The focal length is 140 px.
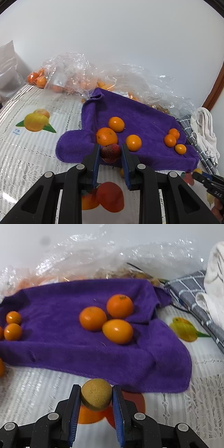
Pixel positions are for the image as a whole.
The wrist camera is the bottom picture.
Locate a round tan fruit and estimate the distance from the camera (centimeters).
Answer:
(96,397), 9.9 centimeters

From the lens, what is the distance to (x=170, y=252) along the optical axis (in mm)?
246

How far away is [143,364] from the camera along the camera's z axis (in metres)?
0.14

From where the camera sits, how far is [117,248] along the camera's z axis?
0.994ft

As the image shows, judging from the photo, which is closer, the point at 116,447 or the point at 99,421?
the point at 116,447

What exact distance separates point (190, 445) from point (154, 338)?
0.12m

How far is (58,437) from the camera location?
0.186ft

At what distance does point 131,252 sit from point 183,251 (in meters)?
0.11

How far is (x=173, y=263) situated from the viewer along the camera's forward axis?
276 mm

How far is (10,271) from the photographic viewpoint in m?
0.33

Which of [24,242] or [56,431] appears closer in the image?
[56,431]

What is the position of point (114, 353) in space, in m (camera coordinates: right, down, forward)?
(0.003, 0.018, 0.140)

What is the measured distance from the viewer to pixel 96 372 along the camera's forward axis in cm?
15.3

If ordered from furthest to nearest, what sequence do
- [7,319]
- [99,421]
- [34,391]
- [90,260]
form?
[90,260] → [7,319] → [34,391] → [99,421]

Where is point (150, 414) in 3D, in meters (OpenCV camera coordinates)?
(0.039, 0.075, 0.123)

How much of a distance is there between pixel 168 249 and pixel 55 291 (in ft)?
0.89

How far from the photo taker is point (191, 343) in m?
0.19

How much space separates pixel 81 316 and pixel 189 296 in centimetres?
19.8
